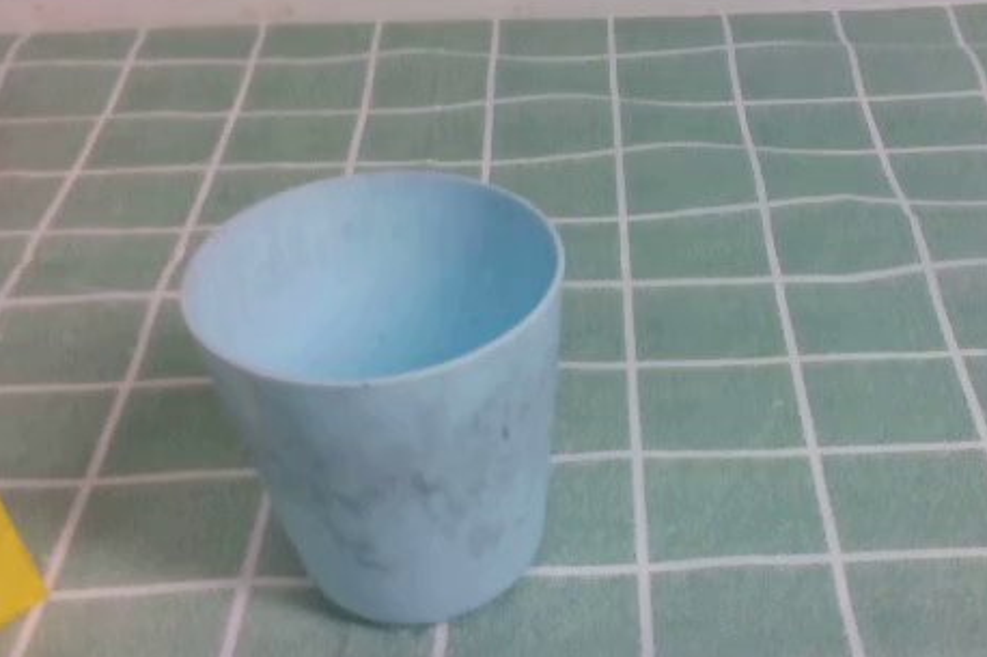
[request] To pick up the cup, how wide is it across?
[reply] 7.2 cm
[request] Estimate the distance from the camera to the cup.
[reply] 25.6 cm
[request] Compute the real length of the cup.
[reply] 10.7 cm
